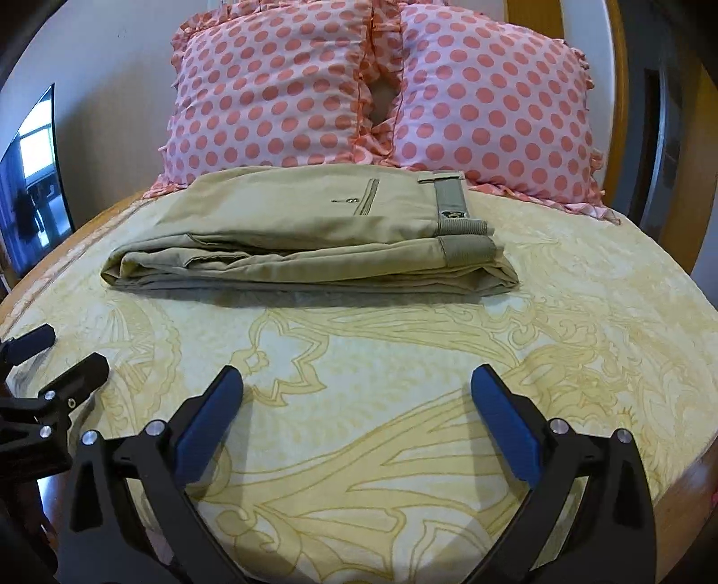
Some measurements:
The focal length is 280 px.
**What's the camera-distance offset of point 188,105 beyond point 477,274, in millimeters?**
about 201 mm

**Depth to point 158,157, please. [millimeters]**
about 507 mm

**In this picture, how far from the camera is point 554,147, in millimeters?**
about 301 mm

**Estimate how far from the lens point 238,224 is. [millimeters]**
about 162 mm

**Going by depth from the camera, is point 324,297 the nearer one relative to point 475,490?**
no

